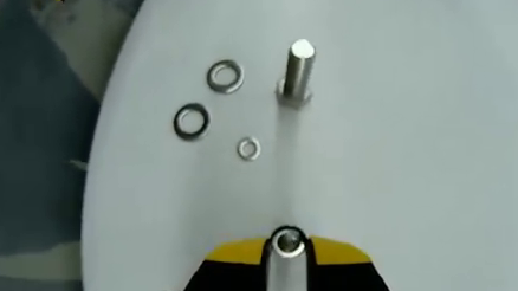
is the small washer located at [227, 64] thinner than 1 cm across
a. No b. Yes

a.

